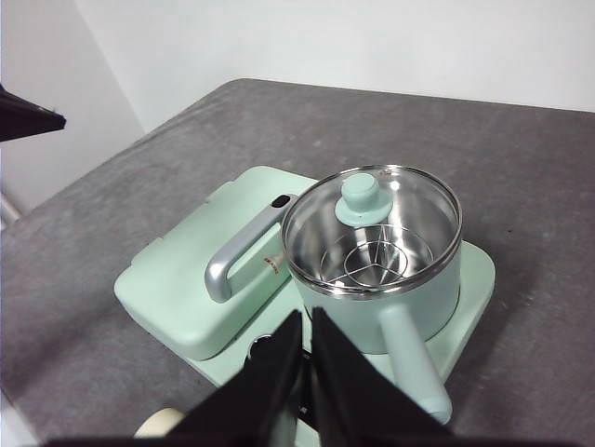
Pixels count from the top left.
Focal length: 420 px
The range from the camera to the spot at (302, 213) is 40 cm.
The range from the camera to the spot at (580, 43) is 59 cm.
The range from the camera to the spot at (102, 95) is 151 cm.
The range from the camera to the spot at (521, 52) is 65 cm.
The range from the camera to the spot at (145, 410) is 45 cm.
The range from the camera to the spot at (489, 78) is 71 cm.
